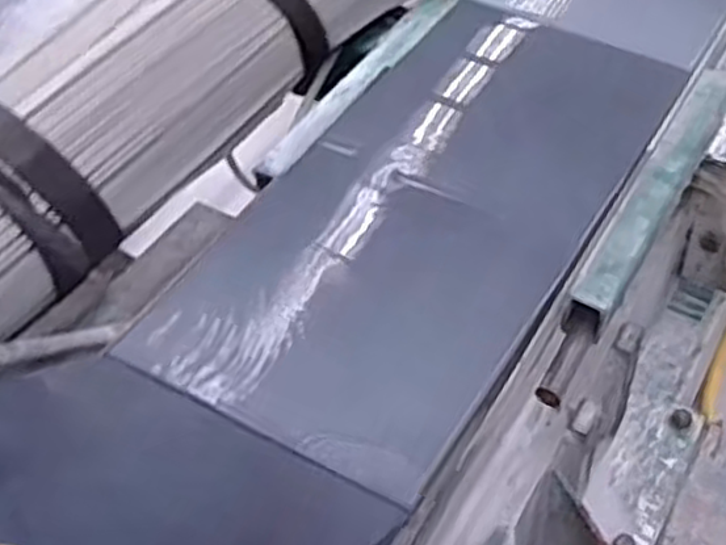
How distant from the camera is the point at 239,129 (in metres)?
1.197

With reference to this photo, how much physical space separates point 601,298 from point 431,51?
394 mm

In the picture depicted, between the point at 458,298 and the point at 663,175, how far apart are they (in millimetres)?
248

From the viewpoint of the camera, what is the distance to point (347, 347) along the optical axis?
79.7cm

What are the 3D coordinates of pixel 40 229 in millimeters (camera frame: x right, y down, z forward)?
(-333, -45, 1028)

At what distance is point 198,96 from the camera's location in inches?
44.28

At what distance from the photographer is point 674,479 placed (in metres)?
1.020

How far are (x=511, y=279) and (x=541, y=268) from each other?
30 millimetres

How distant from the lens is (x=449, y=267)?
845mm

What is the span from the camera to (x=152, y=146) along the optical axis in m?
1.108

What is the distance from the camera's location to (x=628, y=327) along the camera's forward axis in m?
0.929

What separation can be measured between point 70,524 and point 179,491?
0.287 feet

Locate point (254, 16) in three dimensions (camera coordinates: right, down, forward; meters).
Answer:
(-0.124, -0.310, 1.131)

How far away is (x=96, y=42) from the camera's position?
1.102m

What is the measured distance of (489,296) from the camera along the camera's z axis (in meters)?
0.815

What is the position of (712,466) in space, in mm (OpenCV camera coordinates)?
(429, 239, 1046)
